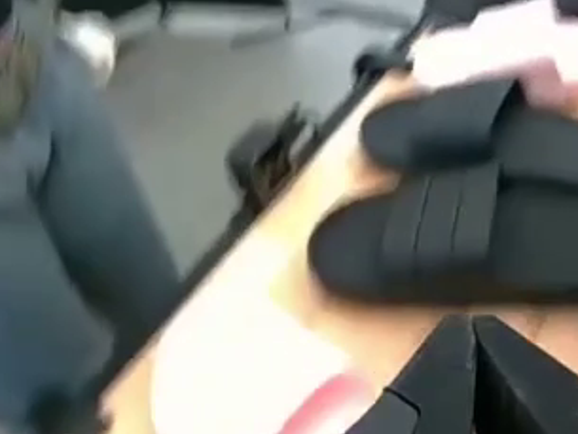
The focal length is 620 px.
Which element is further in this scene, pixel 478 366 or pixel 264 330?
pixel 264 330

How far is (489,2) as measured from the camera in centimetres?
58.2

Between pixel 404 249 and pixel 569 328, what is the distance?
0.119 metres

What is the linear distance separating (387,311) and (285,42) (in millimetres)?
1959

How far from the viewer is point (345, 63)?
206.9 cm

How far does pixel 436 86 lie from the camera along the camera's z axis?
1.705ft

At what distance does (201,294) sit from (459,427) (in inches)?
15.98

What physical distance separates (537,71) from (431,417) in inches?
18.82

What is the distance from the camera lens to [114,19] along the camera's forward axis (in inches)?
94.19

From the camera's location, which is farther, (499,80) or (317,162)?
(317,162)

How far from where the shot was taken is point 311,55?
2149 mm

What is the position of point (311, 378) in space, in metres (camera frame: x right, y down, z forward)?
(0.013, 0.086, 0.328)

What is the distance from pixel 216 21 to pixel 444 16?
197.9cm

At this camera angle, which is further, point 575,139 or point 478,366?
point 575,139

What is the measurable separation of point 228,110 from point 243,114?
0.203ft

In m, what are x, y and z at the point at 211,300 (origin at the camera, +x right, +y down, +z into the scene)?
(-0.052, 0.060, 0.452)

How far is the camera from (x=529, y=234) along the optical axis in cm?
39.0

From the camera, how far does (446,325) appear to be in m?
0.095

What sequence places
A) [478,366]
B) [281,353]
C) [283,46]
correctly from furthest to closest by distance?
[283,46] → [281,353] → [478,366]

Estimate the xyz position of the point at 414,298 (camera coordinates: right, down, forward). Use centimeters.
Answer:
(8.2, 5.3, 39.0)

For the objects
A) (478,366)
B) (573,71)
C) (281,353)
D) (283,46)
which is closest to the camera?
(478,366)

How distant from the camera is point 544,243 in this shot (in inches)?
15.05

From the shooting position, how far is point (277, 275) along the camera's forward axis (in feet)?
1.492
